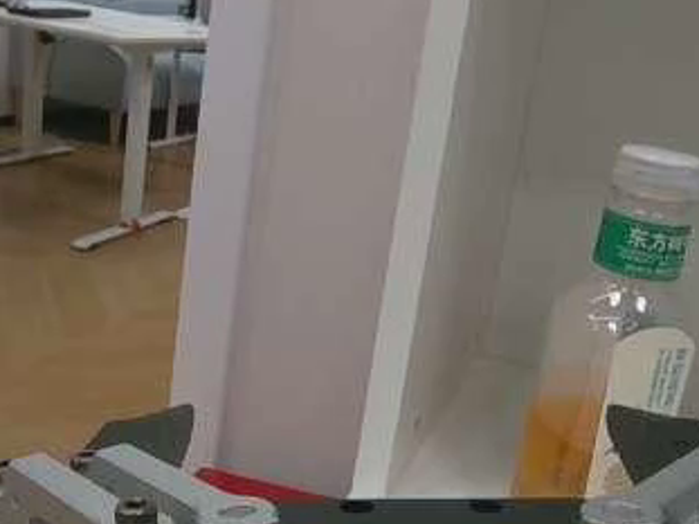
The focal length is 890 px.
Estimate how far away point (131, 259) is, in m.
2.950
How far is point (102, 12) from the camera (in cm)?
365.2
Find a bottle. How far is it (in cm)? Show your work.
Location: (605, 354)
Opposite edges: (551, 312), (691, 346)
Apparent size = √((691 − 551)² + (346 − 312)²) = 144 px
Real size ≈ 6.5 cm
Distance = focal length × real size / apparent size = 890 × 6.5 / 144 = 40.2 cm
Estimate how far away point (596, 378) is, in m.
0.410
